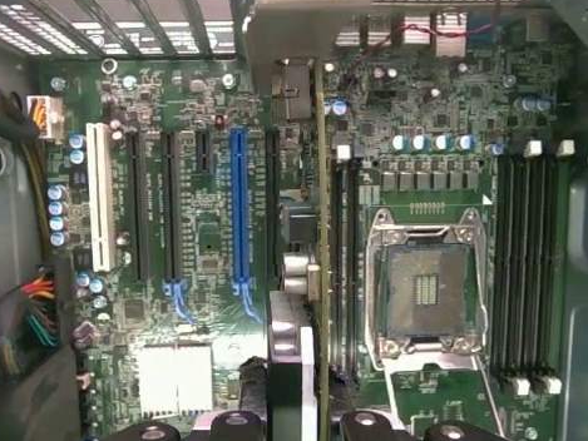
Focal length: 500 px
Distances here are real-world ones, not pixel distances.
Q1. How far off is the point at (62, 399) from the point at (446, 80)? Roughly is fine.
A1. approximately 29 cm

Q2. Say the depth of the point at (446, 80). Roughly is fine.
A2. approximately 30 cm

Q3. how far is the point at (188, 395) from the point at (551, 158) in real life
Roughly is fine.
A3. approximately 26 cm

